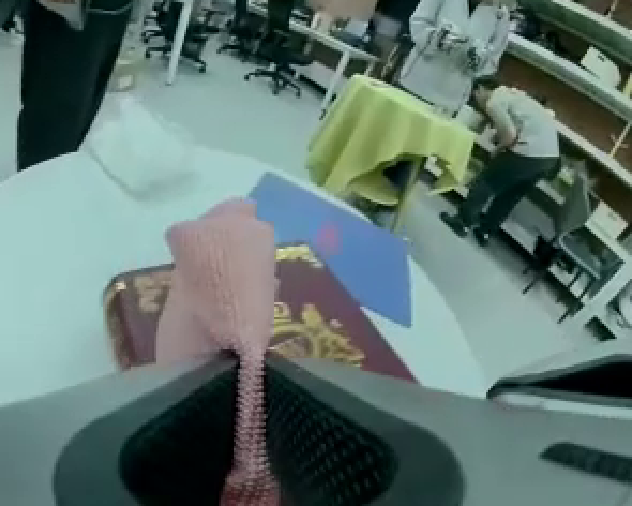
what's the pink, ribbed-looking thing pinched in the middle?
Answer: it's a piece of cloth held in the gripper.
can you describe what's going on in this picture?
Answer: a gripper is holding a bunched-up cloth over a white table with a dark red, gold-patterned item and a flat blue item on it. behind it is a room with desks, office chairs and shelves. a few people are around, and one of them is bending over near the shelves.
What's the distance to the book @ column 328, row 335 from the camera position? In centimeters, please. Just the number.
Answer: 21.5
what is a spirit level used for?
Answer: it's used to check whether a surface is perfectly horizontal or vertical.
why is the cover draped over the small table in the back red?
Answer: it's not red, it's yellow-green.
